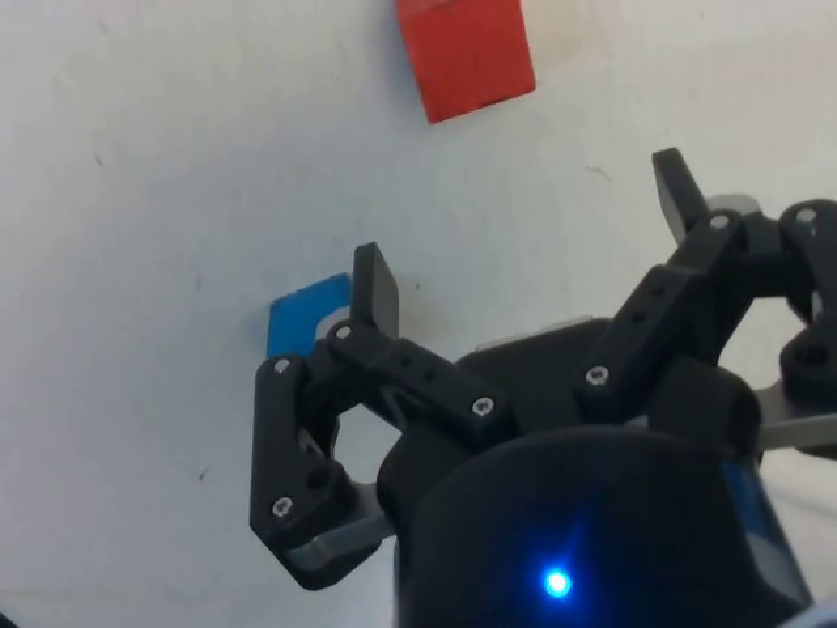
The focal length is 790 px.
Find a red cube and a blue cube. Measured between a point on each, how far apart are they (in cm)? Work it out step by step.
Red cube: at (467, 54), depth ~ 33.1 cm
Blue cube: at (302, 313), depth ~ 44.3 cm
Difference across the image ~ 13.5 cm
Depth difference = 44.3 - 33.1 = 11.2 cm
Straight-line distance = sqrt(difference across the image**2 + depth difference**2) = sqrt(13.5**2 + 11.2**2) = 17.5 cm
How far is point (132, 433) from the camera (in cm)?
53.0
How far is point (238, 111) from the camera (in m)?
0.390
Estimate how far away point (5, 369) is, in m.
0.485
